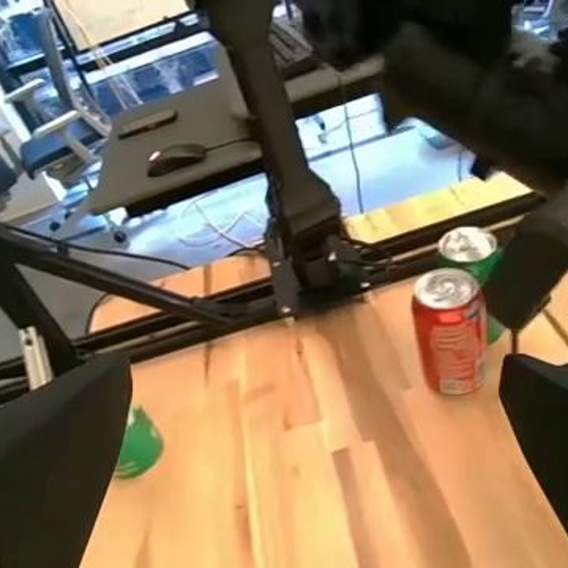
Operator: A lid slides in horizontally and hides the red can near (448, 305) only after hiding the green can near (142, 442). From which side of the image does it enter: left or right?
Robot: left
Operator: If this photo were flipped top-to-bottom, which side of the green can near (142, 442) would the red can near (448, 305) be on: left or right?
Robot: right
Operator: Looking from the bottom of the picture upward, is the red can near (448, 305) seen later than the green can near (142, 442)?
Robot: yes
